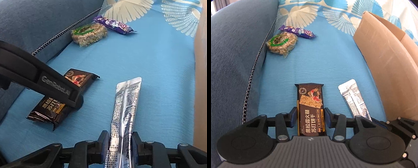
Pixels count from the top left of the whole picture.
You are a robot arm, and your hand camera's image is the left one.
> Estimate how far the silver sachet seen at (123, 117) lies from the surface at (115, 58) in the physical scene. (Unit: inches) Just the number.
6.3
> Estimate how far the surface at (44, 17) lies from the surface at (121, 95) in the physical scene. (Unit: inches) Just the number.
8.8
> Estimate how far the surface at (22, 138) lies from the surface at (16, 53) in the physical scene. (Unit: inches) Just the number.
5.9
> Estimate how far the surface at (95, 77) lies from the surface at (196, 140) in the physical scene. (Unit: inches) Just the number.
6.7
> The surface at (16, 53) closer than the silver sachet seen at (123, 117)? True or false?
true
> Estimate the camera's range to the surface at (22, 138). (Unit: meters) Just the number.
0.183
